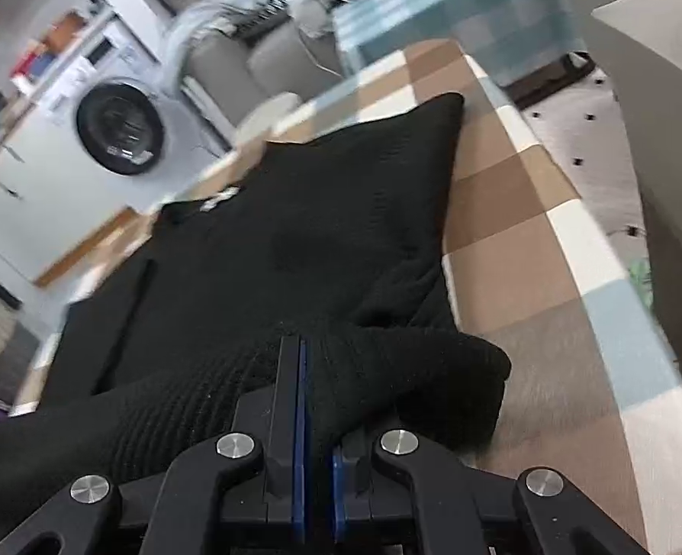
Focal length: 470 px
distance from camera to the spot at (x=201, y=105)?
About 201.8 cm
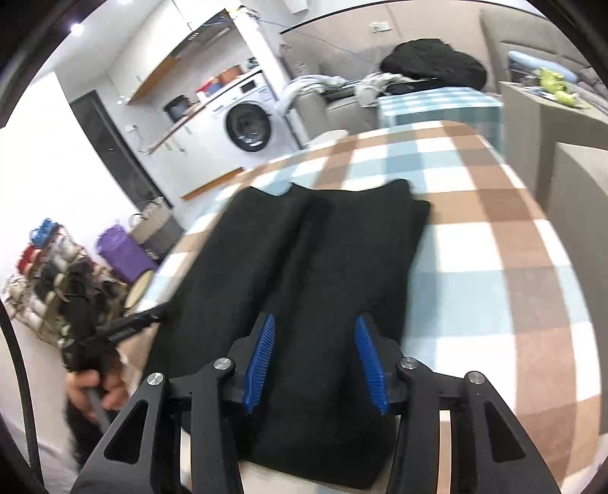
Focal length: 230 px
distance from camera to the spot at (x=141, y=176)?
About 253.4 cm
